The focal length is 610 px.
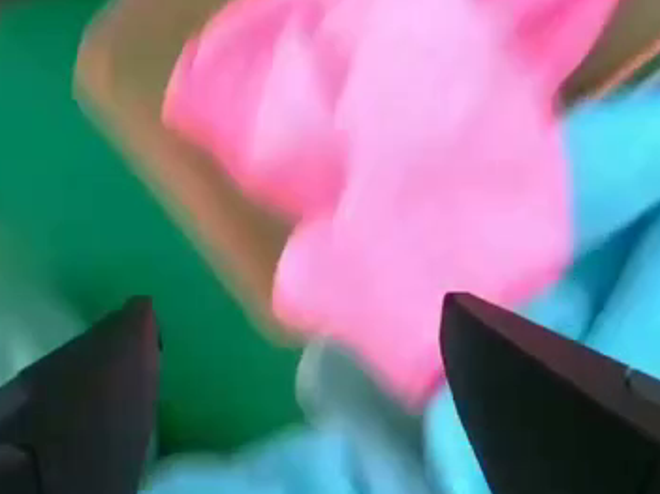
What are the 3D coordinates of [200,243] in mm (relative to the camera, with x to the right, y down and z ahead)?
(-78, -2, 359)

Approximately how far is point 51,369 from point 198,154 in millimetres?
283

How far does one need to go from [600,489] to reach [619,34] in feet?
0.791

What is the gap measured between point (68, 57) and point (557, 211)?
0.314 metres

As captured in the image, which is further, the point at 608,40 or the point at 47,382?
the point at 608,40

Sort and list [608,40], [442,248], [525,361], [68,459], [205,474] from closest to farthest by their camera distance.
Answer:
[68,459], [525,361], [442,248], [608,40], [205,474]

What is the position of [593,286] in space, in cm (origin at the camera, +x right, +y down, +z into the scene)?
(9.4, 1.4, 23.6)

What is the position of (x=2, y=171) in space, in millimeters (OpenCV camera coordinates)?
(-226, -52, 391)

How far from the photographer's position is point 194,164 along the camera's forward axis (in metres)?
0.341

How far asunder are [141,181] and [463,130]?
0.224 meters

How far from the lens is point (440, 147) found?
0.691 feet

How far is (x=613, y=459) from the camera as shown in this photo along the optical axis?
0.069 metres

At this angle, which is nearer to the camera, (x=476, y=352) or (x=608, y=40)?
(x=476, y=352)

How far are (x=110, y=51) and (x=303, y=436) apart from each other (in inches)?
9.22

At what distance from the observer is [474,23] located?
217 mm

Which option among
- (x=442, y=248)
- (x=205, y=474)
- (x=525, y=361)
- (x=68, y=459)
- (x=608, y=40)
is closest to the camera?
(x=68, y=459)

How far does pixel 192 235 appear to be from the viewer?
36.0 cm

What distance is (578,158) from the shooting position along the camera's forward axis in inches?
8.59

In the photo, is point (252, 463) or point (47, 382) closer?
point (47, 382)

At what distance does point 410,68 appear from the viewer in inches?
8.58

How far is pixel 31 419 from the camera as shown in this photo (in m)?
0.059

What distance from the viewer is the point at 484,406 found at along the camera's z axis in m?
0.095

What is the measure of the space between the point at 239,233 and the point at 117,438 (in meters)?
0.266
